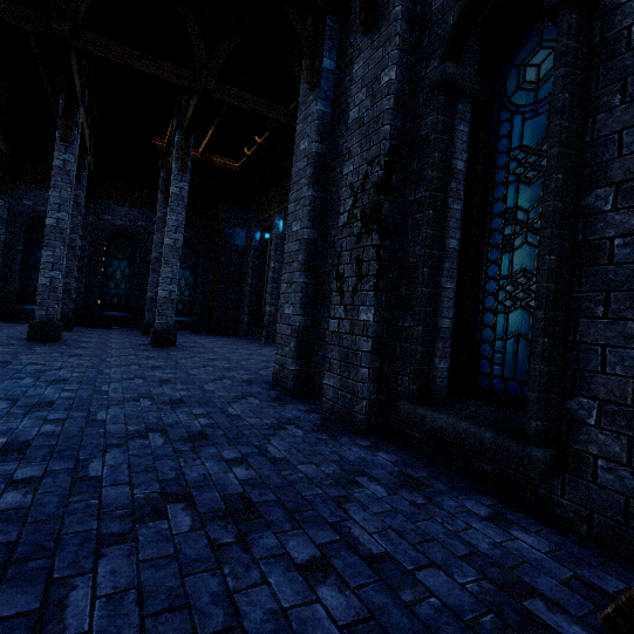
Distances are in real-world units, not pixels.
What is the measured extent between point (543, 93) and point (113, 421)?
5529 millimetres

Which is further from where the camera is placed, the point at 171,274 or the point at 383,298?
the point at 171,274

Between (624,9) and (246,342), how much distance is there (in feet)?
48.9

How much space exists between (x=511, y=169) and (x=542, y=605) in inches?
143

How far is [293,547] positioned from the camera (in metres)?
2.18

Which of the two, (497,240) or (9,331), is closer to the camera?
(497,240)

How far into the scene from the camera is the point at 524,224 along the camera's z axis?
11.9 ft

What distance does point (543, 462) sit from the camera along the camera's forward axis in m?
2.62

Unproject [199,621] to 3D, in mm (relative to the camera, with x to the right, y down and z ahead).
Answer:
(-497, 1286, 1618)

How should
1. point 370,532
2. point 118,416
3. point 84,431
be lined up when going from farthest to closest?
point 118,416 → point 84,431 → point 370,532

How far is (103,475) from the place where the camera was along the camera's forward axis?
2852mm

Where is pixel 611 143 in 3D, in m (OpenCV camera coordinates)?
(2.09, -1.24, 2.63)

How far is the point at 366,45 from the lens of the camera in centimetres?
509

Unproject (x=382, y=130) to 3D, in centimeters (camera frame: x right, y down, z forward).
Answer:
(81, -231, 458)

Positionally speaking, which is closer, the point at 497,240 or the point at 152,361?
the point at 497,240

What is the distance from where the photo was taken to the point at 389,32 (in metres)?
4.63

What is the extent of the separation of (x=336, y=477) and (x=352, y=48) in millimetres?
6394

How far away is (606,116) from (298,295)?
4538 mm

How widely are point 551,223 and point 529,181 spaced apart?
1194 millimetres

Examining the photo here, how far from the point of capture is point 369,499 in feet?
9.37

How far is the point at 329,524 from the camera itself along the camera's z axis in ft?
8.09

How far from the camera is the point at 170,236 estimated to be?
11.7m

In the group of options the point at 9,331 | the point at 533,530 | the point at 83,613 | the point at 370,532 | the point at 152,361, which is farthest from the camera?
the point at 9,331
